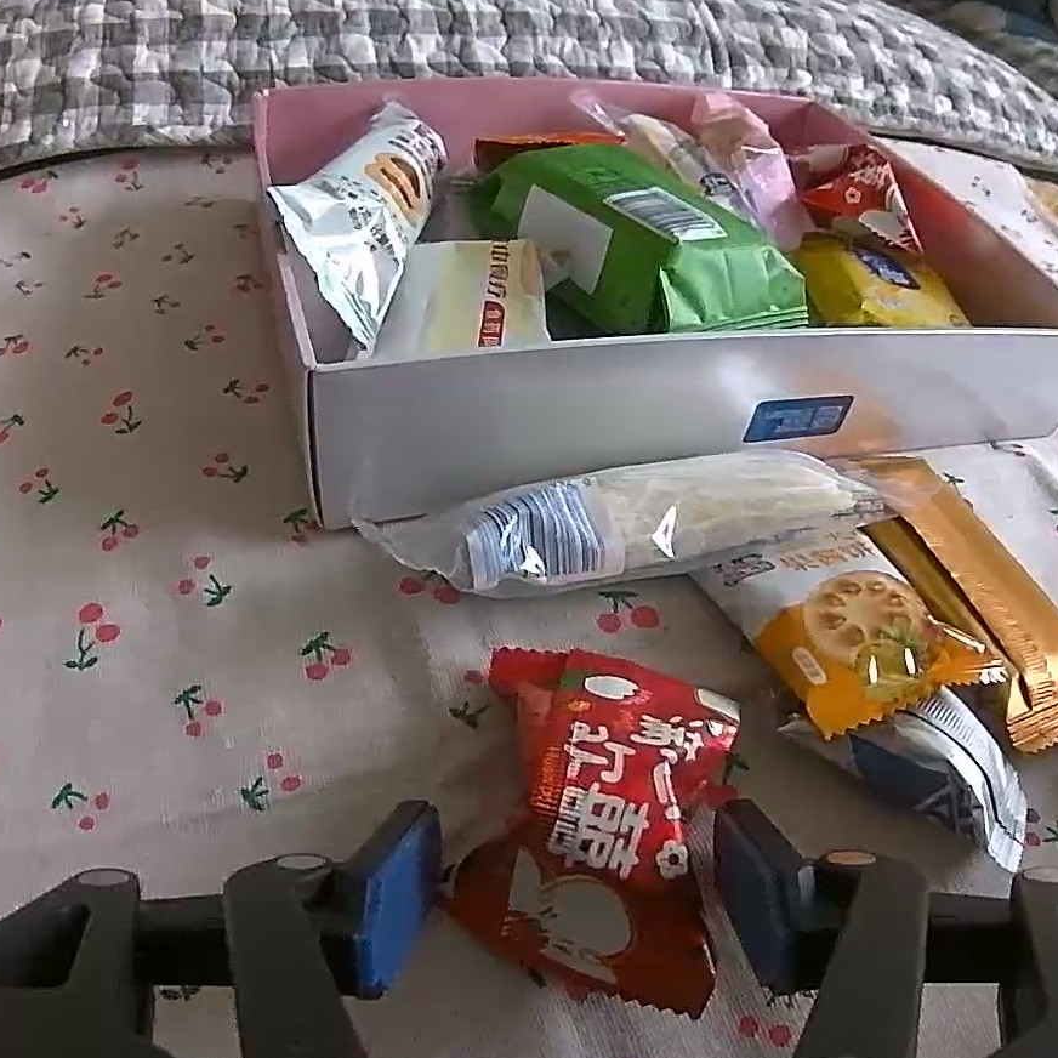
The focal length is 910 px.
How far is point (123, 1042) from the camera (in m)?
0.060
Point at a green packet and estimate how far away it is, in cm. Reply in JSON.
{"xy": [649, 259], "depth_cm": 23.3}
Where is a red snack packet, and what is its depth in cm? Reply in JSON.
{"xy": [589, 894], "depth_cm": 13.6}
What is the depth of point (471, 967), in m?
0.148
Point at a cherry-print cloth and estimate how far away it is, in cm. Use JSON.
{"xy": [10, 614], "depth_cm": 18.3}
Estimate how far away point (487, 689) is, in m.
0.186
